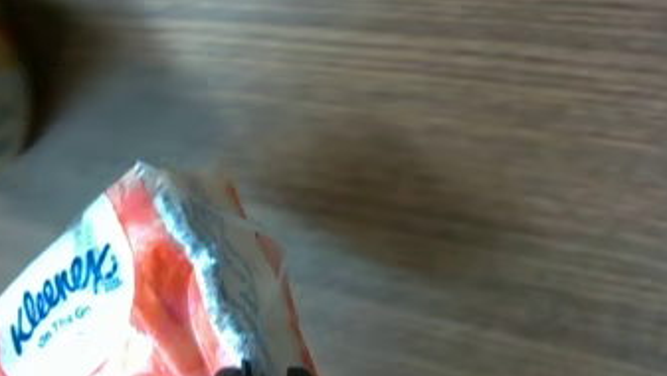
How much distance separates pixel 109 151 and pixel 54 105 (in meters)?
0.02

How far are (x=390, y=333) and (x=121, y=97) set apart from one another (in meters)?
0.09

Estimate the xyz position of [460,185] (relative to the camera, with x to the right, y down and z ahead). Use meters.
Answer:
(0.026, -0.001, 0.139)

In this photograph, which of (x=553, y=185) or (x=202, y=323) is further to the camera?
(x=553, y=185)

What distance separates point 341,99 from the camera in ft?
0.46

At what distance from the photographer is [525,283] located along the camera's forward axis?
0.14 metres

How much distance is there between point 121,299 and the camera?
0.343 feet

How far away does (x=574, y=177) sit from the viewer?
0.13m

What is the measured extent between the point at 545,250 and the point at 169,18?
3.82 inches

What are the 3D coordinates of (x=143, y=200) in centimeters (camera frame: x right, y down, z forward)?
(-3.1, 0.2, 10.2)

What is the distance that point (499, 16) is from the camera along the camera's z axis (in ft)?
0.41

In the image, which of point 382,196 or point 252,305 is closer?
point 252,305

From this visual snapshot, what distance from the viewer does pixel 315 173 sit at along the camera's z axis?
0.15 metres

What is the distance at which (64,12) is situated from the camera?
0.15m

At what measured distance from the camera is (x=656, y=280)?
13.5cm

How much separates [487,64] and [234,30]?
55 mm

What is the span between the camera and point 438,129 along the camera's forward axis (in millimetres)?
136

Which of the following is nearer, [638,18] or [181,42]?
[638,18]

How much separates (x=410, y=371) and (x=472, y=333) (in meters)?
0.02

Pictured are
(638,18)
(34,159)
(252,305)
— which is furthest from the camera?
(34,159)

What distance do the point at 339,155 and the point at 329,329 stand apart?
48mm

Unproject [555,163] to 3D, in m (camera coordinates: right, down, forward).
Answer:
(0.043, -0.005, 0.131)

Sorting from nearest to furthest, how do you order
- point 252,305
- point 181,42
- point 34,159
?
point 252,305 < point 181,42 < point 34,159
